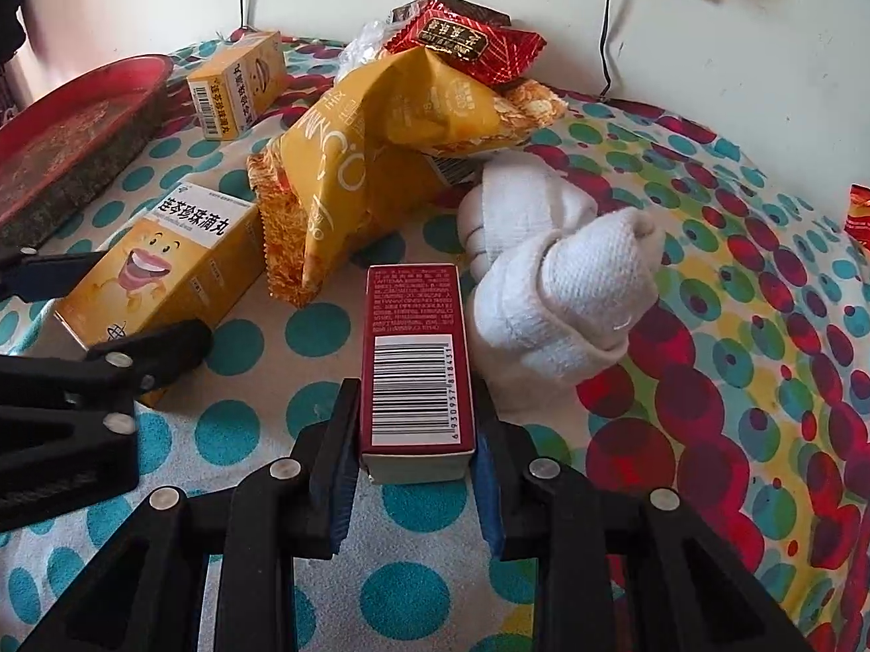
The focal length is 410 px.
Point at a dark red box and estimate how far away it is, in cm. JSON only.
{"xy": [416, 410], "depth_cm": 9.7}
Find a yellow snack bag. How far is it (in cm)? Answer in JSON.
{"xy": [376, 148], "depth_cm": 12.9}
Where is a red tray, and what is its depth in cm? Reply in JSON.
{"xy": [96, 106], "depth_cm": 32.0}
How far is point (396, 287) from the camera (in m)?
0.12
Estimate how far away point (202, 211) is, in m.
0.14
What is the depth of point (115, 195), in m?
0.21
